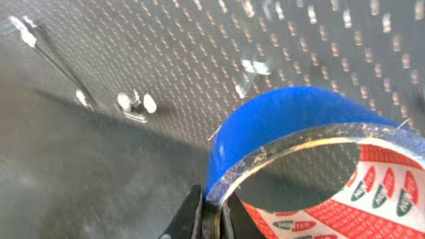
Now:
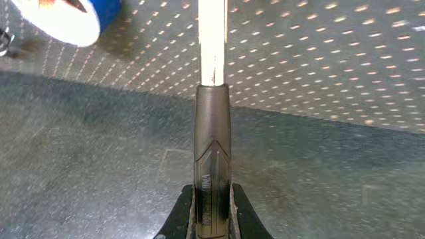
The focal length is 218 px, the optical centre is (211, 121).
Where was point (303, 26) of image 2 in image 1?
out of view
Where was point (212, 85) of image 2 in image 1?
moved
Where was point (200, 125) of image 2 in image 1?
moved
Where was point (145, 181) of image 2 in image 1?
out of view
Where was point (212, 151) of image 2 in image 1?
moved
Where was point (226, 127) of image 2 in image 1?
moved
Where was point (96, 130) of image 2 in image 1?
hidden
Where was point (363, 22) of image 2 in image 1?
out of view
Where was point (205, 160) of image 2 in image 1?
moved
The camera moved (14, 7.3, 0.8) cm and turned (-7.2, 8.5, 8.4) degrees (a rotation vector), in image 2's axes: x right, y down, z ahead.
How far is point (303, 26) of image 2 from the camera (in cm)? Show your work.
Same point in image 1: out of view, so can't triangulate
Estimated depth ~ 21.6 cm
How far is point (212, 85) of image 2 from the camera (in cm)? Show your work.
Same point in image 1: it moved, so can't triangulate
Estimated depth ~ 8.4 cm
